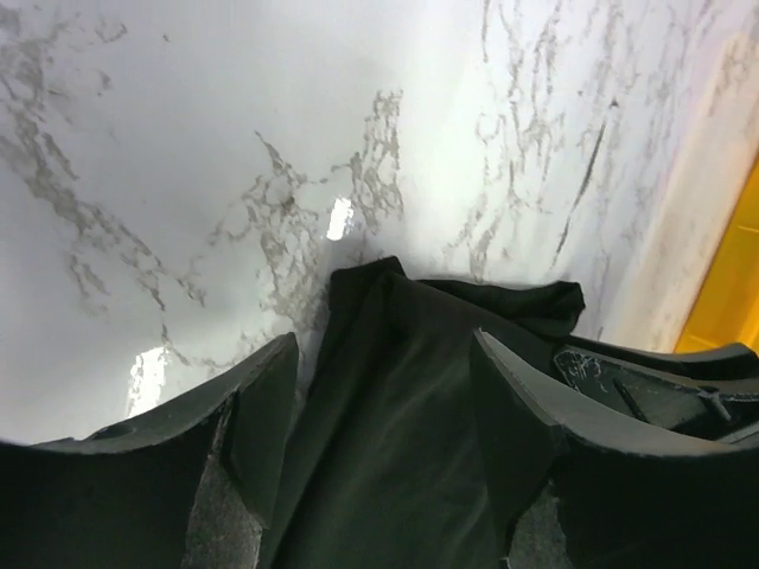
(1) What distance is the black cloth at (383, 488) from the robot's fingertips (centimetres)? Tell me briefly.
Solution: Measured from the fingertips, the black cloth at (383, 488) is 9.4 cm away.
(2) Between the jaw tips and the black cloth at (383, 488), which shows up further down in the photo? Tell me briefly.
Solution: The black cloth at (383, 488) is further down in the photo.
